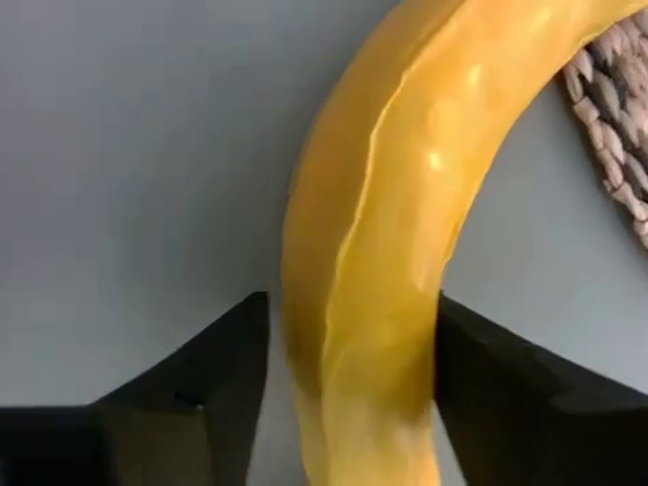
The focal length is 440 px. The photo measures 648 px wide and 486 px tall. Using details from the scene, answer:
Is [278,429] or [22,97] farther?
[278,429]

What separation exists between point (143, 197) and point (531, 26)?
89 millimetres

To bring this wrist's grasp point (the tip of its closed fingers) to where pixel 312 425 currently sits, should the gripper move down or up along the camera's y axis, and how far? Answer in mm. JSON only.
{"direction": "down", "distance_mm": 22}

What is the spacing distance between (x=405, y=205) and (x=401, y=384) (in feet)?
0.12

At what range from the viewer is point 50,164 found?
97 mm

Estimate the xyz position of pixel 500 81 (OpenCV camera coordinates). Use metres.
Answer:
(0.033, -0.030, 0.082)

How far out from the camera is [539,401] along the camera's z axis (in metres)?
0.06

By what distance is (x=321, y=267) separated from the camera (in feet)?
0.28

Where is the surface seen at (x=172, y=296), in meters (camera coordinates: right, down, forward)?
(-0.038, 0.013, 0.109)

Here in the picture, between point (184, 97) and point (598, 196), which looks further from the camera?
point (598, 196)

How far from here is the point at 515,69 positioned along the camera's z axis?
0.08 metres

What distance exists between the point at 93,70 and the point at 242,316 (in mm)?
64

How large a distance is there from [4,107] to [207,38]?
0.05m

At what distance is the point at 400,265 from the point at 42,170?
8.2 cm

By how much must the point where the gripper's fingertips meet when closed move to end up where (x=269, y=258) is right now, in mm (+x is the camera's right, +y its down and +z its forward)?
(-21, -13, 2)

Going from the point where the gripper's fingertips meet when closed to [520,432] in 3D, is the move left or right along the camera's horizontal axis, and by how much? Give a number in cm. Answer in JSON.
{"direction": "right", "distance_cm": 2.2}

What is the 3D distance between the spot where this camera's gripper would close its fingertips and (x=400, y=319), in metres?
0.02

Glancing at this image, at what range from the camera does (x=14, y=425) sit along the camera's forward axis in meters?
0.03

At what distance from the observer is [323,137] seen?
8.9cm

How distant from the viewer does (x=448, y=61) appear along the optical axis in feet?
0.26

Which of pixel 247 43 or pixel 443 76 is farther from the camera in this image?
pixel 247 43

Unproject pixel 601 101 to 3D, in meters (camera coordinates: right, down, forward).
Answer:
(0.071, -0.036, 0.114)

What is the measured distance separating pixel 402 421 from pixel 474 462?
1.7 centimetres

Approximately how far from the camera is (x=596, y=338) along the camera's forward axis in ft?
0.44

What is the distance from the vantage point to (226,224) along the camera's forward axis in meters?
0.11

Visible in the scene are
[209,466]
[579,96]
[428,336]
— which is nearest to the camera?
[209,466]

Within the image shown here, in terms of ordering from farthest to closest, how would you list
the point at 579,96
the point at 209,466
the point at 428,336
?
the point at 579,96 → the point at 428,336 → the point at 209,466
